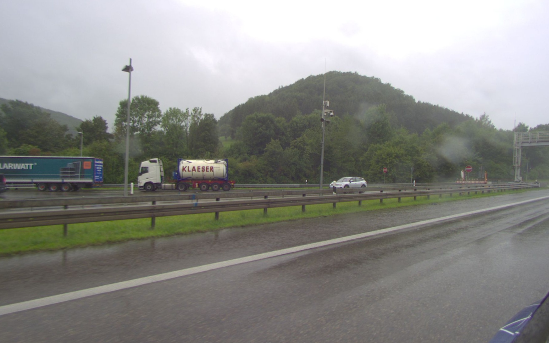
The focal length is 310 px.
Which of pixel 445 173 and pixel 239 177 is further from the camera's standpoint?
pixel 239 177

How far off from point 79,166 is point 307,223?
35.0m

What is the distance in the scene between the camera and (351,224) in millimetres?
9529

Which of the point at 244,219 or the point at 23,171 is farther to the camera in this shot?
the point at 23,171

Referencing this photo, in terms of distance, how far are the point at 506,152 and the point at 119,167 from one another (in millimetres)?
93894

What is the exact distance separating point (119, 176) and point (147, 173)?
111ft

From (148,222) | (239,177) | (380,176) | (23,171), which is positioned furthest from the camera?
(239,177)

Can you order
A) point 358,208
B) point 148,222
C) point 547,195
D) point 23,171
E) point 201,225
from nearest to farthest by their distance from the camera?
1. point 201,225
2. point 148,222
3. point 358,208
4. point 547,195
5. point 23,171

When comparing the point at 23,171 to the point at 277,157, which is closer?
the point at 23,171

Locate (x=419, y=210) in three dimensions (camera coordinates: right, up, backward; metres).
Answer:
(6.44, -1.66, -14.20)

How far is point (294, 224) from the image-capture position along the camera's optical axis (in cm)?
978

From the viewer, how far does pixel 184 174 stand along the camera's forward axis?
37339 millimetres

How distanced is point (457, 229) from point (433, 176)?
52626 millimetres

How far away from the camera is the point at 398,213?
40.9 feet

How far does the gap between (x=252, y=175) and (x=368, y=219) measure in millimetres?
65147

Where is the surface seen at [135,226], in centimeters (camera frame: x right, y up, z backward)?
(-364, -138, -798)

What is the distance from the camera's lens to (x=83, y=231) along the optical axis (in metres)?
8.36

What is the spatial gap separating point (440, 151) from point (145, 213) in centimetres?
6116

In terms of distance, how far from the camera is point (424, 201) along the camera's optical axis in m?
18.0

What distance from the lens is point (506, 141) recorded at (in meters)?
82.6

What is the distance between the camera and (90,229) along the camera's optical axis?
27.7 feet

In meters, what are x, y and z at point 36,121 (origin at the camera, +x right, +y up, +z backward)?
(-59.97, 12.09, -76.02)

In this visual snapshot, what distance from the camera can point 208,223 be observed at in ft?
28.5
